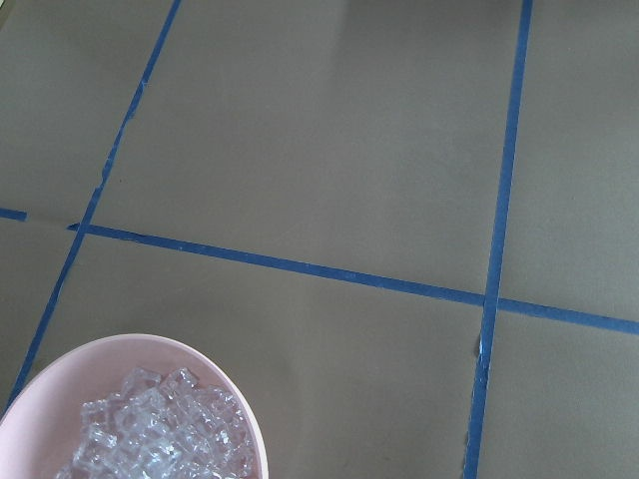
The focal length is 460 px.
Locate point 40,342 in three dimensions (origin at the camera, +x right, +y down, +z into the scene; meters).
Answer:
(-0.269, 0.101, 0.442)

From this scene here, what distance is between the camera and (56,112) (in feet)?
1.756

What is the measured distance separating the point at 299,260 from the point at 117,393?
18.6 centimetres

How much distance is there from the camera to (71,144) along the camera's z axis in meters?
0.516

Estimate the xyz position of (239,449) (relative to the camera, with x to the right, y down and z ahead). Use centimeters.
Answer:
(-6.1, 15.8, 34.5)

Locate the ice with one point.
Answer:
(161, 430)

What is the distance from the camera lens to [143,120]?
1.678 feet

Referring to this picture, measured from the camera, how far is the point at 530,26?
47.3 cm

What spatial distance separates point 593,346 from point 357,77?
1.095 feet

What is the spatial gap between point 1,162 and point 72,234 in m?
0.143

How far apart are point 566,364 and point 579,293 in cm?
6.0

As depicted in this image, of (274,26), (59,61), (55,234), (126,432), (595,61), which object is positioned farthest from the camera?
(59,61)

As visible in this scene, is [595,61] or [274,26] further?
[274,26]

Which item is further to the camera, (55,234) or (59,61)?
(59,61)

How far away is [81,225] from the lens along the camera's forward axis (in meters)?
0.479

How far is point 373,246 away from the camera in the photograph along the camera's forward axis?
0.422 m

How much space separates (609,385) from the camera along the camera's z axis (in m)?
0.355

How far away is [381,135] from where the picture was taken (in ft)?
1.503
